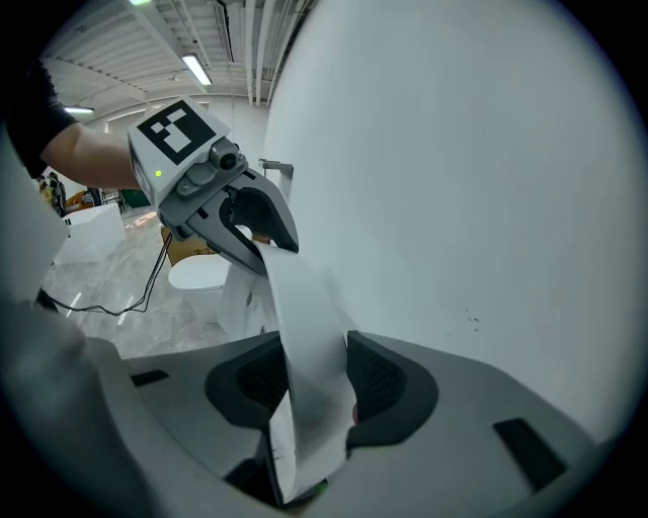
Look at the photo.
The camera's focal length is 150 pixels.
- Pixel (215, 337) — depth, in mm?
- 893 millimetres.
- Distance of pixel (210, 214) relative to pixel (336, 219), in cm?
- 18.7 centimetres.
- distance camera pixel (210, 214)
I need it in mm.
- 120 millimetres.
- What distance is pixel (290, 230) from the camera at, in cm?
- 16.8 centimetres.
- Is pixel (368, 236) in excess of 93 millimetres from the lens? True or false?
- True.
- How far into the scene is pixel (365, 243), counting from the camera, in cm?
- 19.1 centimetres.
